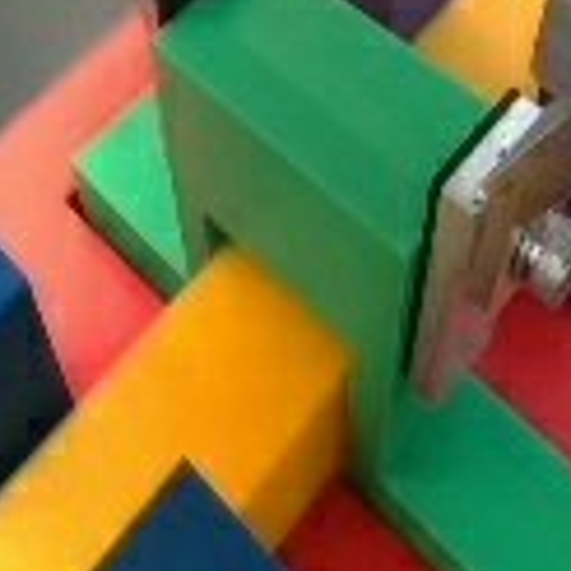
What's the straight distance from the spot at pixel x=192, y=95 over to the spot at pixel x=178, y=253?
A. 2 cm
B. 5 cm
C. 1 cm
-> B.
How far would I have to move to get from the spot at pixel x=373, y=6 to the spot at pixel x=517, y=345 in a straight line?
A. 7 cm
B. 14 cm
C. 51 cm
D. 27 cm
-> A.
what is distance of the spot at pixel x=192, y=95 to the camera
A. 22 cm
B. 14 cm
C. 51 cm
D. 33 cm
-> B.
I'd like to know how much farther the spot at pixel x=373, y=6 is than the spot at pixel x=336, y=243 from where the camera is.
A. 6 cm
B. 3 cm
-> A.
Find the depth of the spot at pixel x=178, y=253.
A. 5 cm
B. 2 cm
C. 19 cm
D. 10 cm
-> C.
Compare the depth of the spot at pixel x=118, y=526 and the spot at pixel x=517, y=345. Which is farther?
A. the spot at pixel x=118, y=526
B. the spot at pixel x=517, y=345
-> B.
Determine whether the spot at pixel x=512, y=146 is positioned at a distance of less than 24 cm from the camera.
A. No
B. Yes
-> B.
